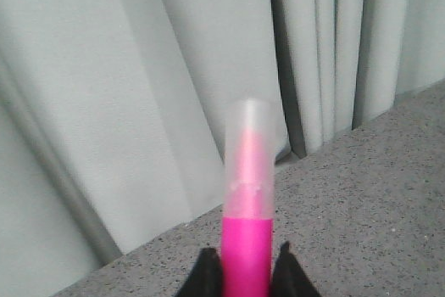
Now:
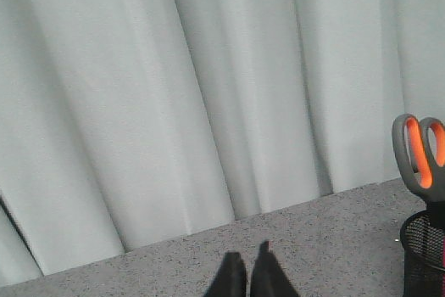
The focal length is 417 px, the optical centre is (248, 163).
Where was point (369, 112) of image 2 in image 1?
[140, 126]
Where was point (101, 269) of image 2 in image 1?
out of view
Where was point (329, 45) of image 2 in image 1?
[18, 13]
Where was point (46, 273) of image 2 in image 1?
out of view
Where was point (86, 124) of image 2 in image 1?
out of view
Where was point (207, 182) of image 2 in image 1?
out of view
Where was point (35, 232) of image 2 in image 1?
out of view
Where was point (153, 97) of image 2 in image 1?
out of view
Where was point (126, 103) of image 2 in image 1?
out of view
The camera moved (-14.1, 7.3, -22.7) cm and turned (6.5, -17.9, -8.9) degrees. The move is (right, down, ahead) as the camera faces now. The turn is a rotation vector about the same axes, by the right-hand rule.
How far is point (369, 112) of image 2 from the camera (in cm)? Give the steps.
Same point in image 1: (140, 126)
Lens distortion: small
Corrected for the turn = (140, 126) rotated by (-6.5, 17.9, 8.9) degrees = (276, 168)
Disparity in x = 276 − 369 = -93 px
Pixels from centre = 276 − 248 = 28 px
Depth = (focal length × move right − pixels from centre × move ahead) ÷ disparity = (417 × (-14.1) − 28 × (-22.7)) ÷ (-93) = (-5879.7 − (-635.6)) ÷ (-93) = -5244.1 ÷ (-93) = 56.4 cm
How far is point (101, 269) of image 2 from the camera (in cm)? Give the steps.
Same point in image 1: out of view, so can't triangulate
Estimated depth ≈ 54.8 cm
